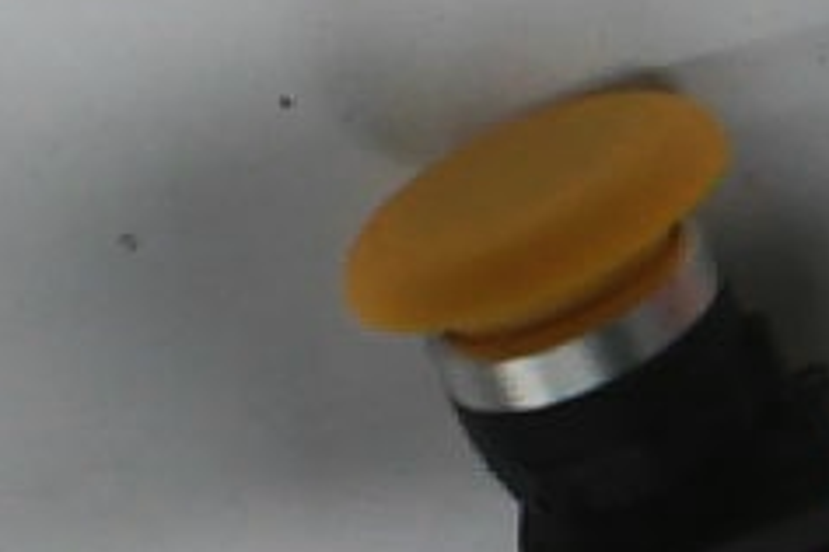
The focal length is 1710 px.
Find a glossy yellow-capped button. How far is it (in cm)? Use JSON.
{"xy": [540, 225], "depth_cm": 15.0}
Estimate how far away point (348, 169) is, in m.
0.18
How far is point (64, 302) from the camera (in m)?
0.18
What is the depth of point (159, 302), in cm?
18.3
